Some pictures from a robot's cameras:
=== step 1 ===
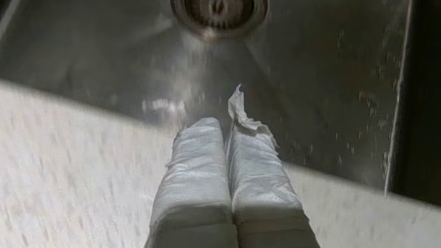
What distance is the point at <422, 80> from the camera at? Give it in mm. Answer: 542 mm
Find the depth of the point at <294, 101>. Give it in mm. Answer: 537 mm
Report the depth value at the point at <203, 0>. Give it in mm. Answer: 585 mm
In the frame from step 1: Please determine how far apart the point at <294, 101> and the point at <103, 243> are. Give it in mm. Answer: 353 mm
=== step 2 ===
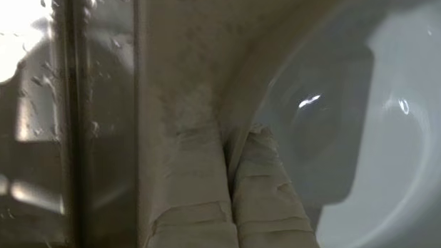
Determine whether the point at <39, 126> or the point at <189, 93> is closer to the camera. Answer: the point at <189, 93>
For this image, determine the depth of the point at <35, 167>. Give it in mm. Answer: 349 mm
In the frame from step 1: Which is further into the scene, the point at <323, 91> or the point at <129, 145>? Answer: the point at <323, 91>
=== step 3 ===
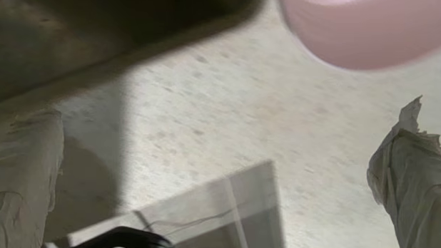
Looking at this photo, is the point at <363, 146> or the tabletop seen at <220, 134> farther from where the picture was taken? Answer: the point at <363, 146>
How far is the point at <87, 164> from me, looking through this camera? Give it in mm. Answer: 253 mm
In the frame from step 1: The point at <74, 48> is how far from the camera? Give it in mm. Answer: 539 mm
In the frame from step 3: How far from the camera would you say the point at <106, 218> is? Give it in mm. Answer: 282 mm
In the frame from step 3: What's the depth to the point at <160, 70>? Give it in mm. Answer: 235 mm
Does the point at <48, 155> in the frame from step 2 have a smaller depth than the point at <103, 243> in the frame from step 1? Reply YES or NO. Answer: NO
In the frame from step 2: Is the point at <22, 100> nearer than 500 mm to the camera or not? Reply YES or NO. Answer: YES
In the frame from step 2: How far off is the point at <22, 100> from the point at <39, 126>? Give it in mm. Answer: 24 mm
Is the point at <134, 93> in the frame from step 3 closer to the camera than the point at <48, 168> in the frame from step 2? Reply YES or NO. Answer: YES
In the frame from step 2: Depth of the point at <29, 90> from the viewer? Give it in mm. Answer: 333 mm
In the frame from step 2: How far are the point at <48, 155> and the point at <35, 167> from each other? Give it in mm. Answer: 15 mm
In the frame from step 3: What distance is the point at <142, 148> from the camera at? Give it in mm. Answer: 259 mm
